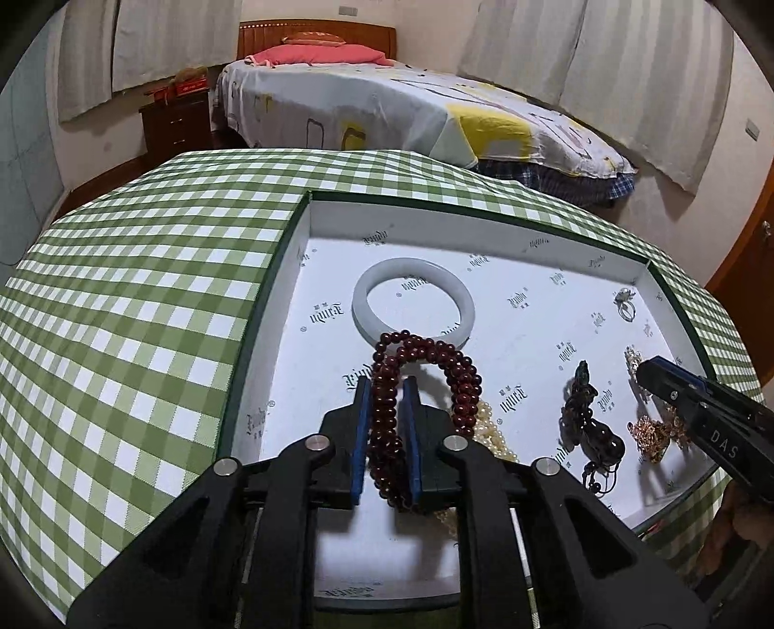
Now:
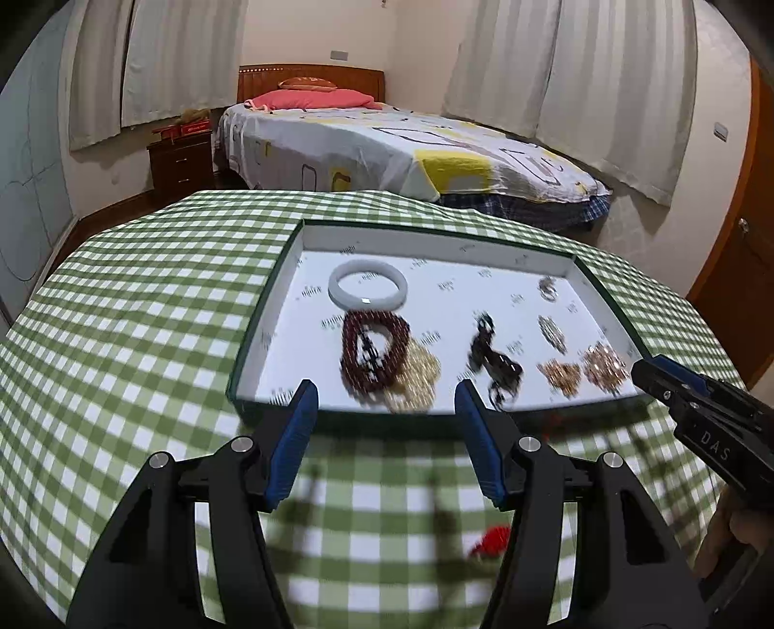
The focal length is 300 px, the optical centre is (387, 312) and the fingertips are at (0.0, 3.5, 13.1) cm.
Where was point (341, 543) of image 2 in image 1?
out of view
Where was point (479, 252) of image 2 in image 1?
[551, 249]
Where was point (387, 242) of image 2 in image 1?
[431, 228]
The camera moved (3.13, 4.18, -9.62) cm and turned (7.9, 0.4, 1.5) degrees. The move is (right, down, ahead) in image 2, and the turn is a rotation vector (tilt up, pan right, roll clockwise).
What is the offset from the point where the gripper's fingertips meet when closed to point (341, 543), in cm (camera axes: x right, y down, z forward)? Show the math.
Same point in image 1: out of view, so can't triangulate
Estimated depth ≈ 11.4 cm
Right of the camera ≈ -2.3 cm
Down from the camera ≈ 11.4 cm
Offset = (right, down, depth) − fingertips = (-2.3, 11.4, 11.4) − (0.0, 3.5, 13.1) = (-2.3, 7.9, -1.7) cm
Between the fingers? no
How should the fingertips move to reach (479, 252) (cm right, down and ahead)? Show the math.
Same point in image 1: (551, 249)
Lens distortion: too large to triangulate
Estimated depth ≈ 31.8 cm
Right of the camera ≈ 10.3 cm
Down from the camera ≈ -6.7 cm
Offset = (right, down, depth) − fingertips = (10.3, -6.7, 31.8) − (0.0, 3.5, 13.1) = (10.3, -10.2, 18.7) cm
Between the fingers? no
